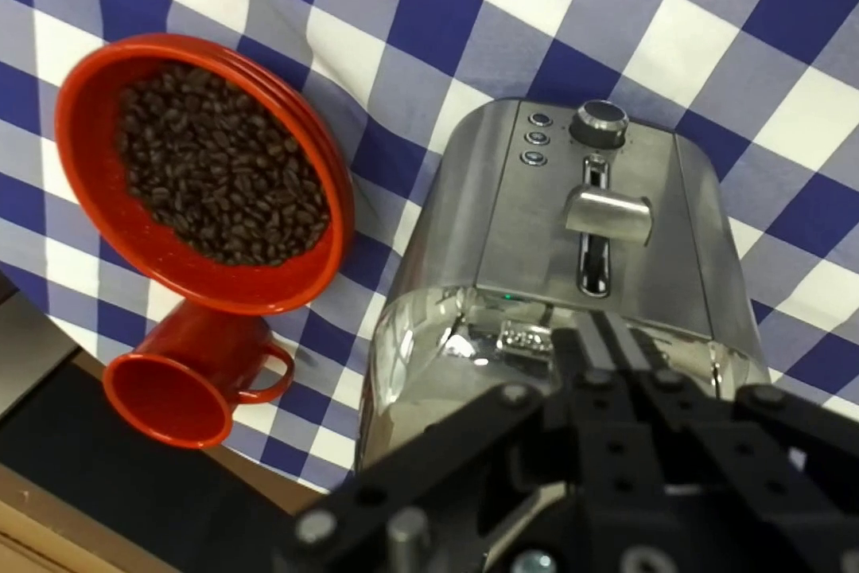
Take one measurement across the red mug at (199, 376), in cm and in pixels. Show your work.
Real size: about 8.1 cm
Edges: (156, 325), (231, 415)
Size in pixels = sqrt((231 - 156)^2 + (415 - 325)^2) = 117 px
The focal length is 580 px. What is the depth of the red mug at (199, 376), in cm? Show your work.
Depth = focal length * real size / size in pixels = 580 * 8.1 / 117 = 40.2 cm
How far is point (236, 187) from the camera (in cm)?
34.9
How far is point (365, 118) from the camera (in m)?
0.339
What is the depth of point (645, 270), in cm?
20.7
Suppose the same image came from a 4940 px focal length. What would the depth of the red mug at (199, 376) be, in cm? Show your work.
Depth = focal length * real size / size in pixels = 4940 * 8.1 / 117 = 342.0 cm
